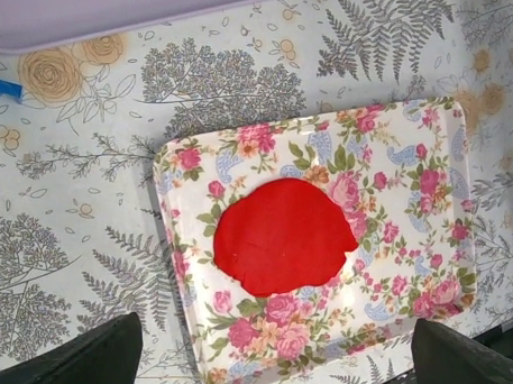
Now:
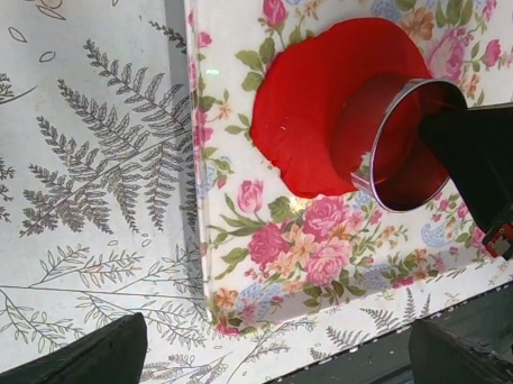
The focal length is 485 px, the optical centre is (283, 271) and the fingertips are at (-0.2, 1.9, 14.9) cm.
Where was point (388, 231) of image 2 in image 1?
[336, 313]
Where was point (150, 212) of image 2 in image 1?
[155, 320]
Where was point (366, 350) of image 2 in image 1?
out of view
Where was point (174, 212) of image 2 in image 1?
[171, 318]
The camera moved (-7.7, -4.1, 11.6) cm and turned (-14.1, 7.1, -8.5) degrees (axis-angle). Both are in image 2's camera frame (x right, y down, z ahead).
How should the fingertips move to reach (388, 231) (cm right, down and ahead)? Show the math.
Same point in image 1: (336, 313)
Lens distortion: small
Without the rotation = (336, 313) rotated by (14.1, -7.1, 8.5) degrees = (278, 196)
Disparity in x = 278 - 388 = -110 px
Pixels from centre = 278 - 283 = -5 px
Depth = (focal length × move right - pixels from centre × move ahead) / disparity = (485 × (-7.7) - (-5) × 11.6) / (-110) = (-3734.5 - (-58)) / (-110) = -3676.5 / (-110) = 33.4 cm
Right of the camera = (x - centre x) × depth / focal length = (388 - 283) × 33.4 / 485 = 7.2 cm
Down from the camera = (y - centre y) × depth / focal length = (231 - 271) × 33.4 / 485 = -2.8 cm
Offset = (right, down, depth) - fingertips = (7.2, -2.8, 33.4) - (-0.2, 1.9, 14.9) = (7.4, -4.7, 18.5) cm
Would the fingertips close on that exact spot? no
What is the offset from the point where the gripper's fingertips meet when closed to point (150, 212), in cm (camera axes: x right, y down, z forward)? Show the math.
Same point in image 1: (155, 320)
Lens distortion: small
Without the rotation = (155, 320) rotated by (14.1, -7.1, 8.5) degrees = (89, 174)
Disparity in x = 89 - 150 = -61 px
Pixels from centre = 89 - 283 = -194 px
Depth = (focal length × move right - pixels from centre × move ahead) / disparity = (485 × (-7.7) - (-194) × 11.6) / (-61) = (-3734.5 - (-2250.4)) / (-61) = -1484.1 / (-61) = 24.3 cm
Right of the camera = (x - centre x) × depth / focal length = (150 - 283) × 24.3 / 485 = -6.7 cm
Down from the camera = (y - centre y) × depth / focal length = (212 - 271) × 24.3 / 485 = -3.0 cm
Offset = (right, down, depth) - fingertips = (-6.7, -3.0, 24.3) - (-0.2, 1.9, 14.9) = (-6.5, -4.9, 9.4) cm
Would the fingertips close on that exact spot? no
